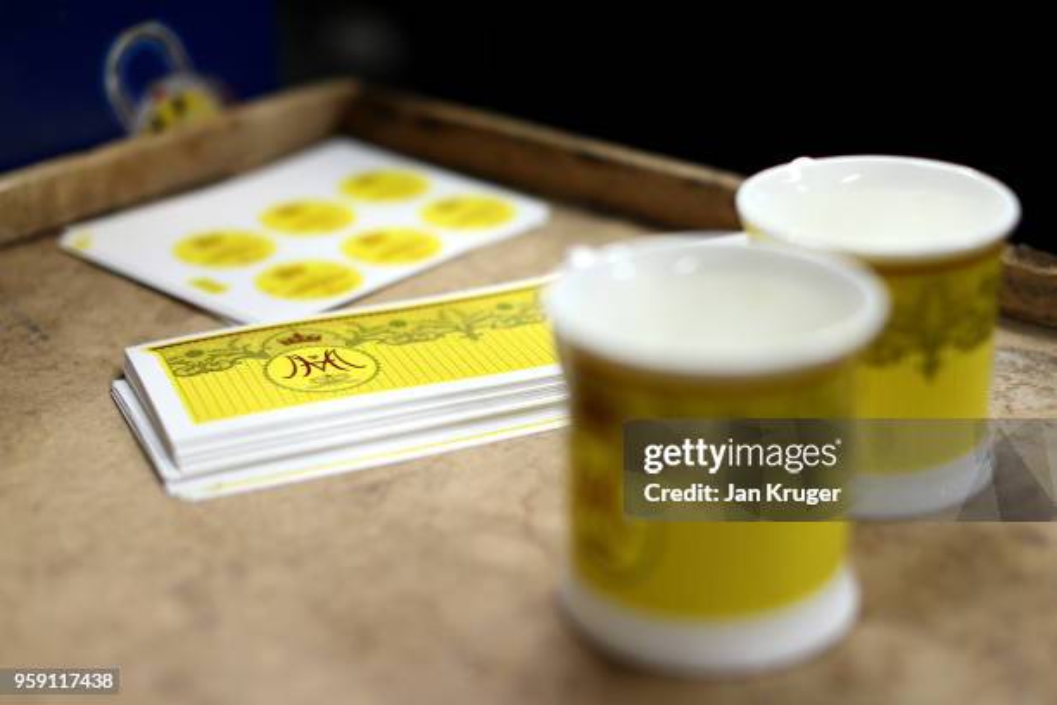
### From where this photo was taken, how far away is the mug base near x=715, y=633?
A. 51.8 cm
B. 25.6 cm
A.

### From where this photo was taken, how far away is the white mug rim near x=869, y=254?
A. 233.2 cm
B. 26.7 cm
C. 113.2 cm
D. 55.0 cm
D.

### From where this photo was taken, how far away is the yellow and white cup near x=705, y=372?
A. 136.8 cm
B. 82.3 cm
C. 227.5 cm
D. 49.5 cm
D.

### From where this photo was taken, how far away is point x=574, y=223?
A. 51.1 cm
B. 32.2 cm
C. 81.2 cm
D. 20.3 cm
C.

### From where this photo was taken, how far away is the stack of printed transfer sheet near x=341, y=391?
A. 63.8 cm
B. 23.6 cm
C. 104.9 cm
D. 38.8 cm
A.

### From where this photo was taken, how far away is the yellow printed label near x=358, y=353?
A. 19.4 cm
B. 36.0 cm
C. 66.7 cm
C.

